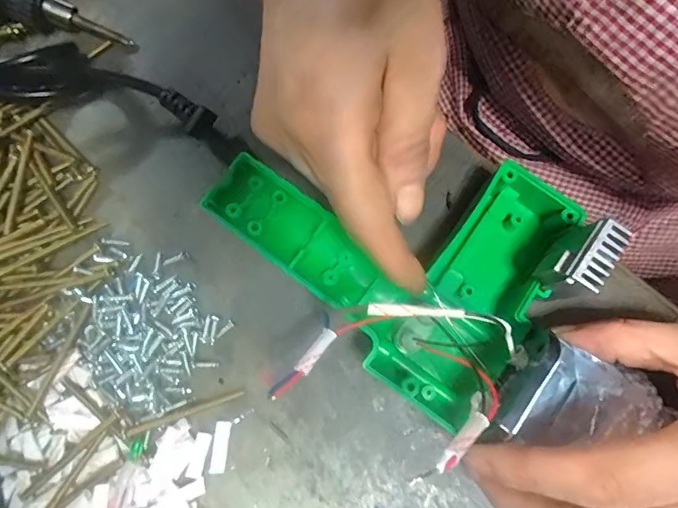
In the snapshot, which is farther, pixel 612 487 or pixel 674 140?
pixel 674 140

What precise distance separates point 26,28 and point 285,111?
0.218 metres

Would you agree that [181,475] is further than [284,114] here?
Yes

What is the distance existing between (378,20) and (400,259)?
81 mm

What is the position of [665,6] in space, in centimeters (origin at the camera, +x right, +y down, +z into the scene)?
(12.7, -9.7, 16.9)

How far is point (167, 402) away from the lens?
20.5cm

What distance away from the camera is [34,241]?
21.6 centimetres

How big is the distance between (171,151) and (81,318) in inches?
3.89

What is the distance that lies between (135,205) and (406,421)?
0.590 ft

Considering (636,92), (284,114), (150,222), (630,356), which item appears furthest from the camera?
(150,222)

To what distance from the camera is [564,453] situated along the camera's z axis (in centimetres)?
14.4

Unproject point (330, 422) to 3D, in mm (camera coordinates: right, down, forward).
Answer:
(-4, 80, 205)

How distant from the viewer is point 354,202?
144 mm

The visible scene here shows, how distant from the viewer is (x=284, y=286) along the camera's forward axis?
219 mm

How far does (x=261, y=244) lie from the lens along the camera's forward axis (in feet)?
0.627

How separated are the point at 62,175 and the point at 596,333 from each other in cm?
27.0

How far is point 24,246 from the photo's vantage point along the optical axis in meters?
0.214

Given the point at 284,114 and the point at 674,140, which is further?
the point at 674,140

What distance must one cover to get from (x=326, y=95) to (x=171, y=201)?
0.141 meters

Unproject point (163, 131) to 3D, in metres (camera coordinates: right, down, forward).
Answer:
(-0.098, -0.069, 0.243)

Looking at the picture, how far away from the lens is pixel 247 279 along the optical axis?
22.1cm

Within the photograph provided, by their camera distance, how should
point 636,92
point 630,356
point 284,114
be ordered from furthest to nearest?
point 636,92 > point 630,356 > point 284,114

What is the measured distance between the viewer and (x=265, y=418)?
0.208 metres
